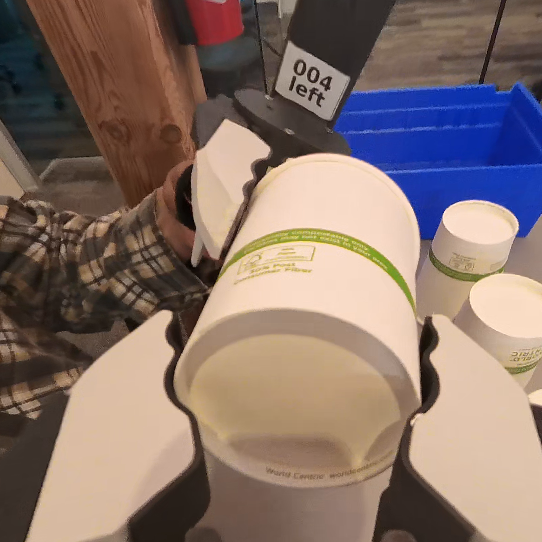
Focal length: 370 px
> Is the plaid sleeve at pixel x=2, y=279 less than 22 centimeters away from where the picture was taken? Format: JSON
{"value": false}
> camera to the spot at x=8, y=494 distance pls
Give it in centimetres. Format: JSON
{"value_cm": 6.3}
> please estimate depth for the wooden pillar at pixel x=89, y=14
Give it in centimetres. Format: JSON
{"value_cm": 63.2}
